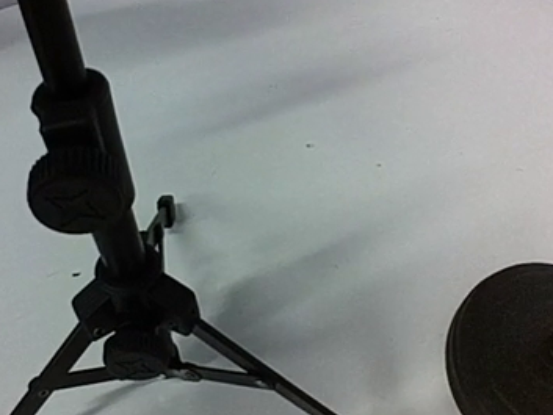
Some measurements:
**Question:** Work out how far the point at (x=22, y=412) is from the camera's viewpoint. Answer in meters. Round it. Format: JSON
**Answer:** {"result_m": 0.19}

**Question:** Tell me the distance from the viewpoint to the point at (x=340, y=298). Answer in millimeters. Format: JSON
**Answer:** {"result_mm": 271}

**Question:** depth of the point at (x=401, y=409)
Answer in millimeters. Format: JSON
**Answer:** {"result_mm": 230}

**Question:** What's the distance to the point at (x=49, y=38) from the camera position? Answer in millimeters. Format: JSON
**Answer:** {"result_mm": 107}

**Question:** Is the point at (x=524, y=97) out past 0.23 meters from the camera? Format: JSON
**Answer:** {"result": true}

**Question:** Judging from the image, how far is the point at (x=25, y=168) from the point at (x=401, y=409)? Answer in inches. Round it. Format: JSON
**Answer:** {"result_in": 11}

